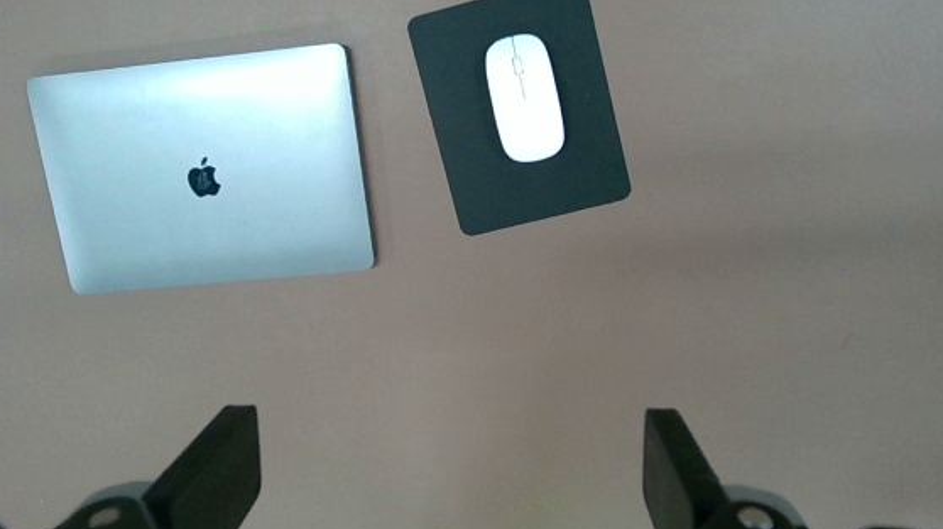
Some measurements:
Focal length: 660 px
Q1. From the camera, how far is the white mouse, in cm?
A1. ~57.2 cm

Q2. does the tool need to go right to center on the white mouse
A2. yes

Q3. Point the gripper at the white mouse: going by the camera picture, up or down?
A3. up

